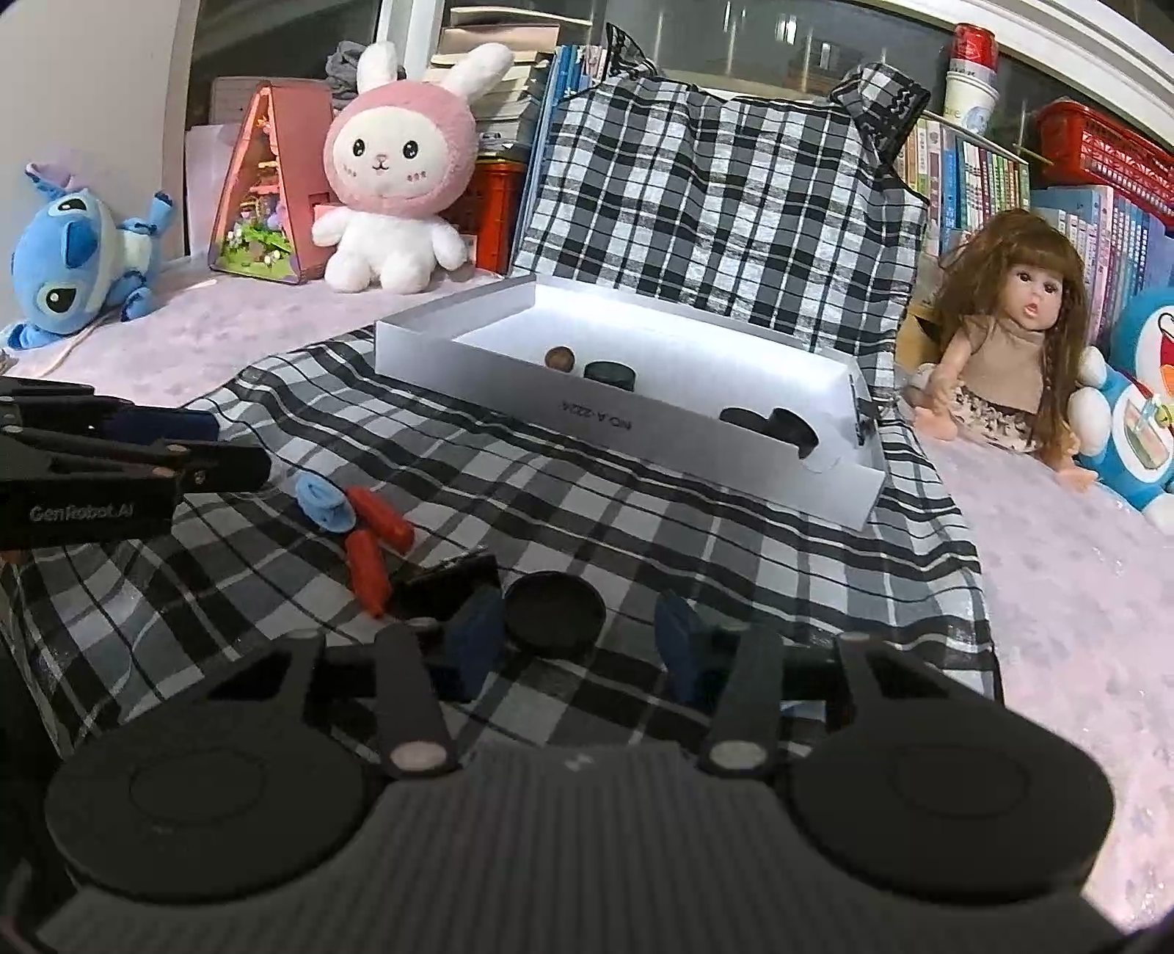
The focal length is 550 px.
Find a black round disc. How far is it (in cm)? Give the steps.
Pixel: (556, 614)
Edges: (555, 572), (555, 657)
Apparent size = 657 - 572 = 85 px
Real size ~ 2.8 cm
Distance from the camera = focal length * real size / apparent size = 550 * 2.8 / 85 = 18.1 cm
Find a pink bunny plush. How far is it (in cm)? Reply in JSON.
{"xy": [401, 150], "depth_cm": 45.1}
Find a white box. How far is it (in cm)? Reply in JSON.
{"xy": [748, 372], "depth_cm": 42.1}
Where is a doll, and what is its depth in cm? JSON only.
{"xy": [1012, 303], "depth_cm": 35.7}
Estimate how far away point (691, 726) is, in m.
0.149
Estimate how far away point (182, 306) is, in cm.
44.1
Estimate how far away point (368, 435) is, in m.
0.267
